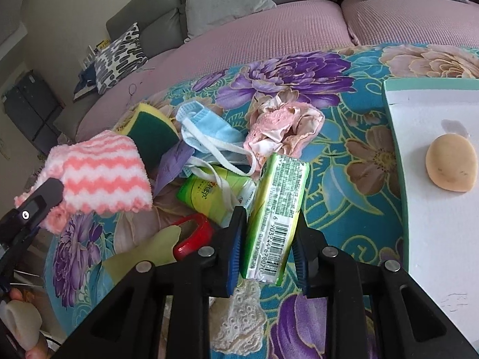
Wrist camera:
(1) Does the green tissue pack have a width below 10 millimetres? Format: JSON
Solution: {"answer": false}
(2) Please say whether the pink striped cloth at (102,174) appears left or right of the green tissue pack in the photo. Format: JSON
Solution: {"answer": "left"}
